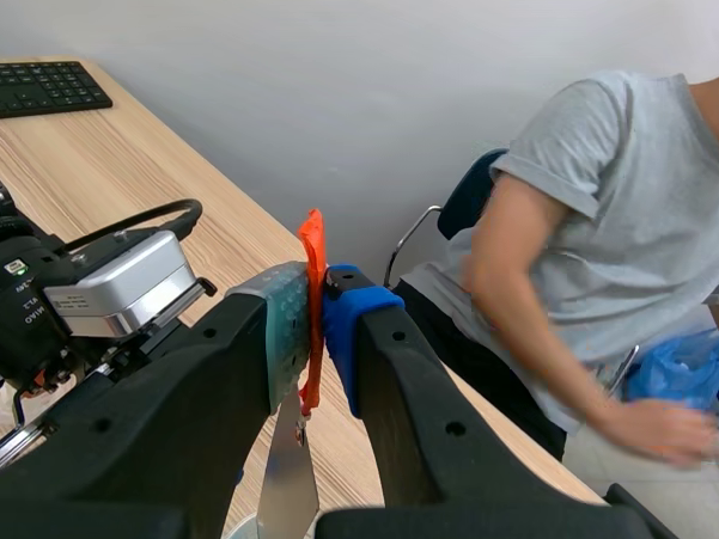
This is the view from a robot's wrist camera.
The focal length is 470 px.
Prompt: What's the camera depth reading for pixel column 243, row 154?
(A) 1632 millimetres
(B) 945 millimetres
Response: B

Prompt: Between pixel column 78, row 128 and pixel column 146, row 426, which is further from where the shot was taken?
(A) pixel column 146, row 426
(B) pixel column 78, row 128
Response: B

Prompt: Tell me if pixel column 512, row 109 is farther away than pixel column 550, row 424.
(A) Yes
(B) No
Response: A

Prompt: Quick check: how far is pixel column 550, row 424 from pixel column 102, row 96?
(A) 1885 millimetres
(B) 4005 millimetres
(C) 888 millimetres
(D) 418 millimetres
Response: C

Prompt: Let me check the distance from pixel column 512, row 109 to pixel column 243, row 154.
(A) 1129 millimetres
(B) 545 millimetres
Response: B

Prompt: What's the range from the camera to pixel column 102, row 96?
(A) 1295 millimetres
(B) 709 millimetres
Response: B

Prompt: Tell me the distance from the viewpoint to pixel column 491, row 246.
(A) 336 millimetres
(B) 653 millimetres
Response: B

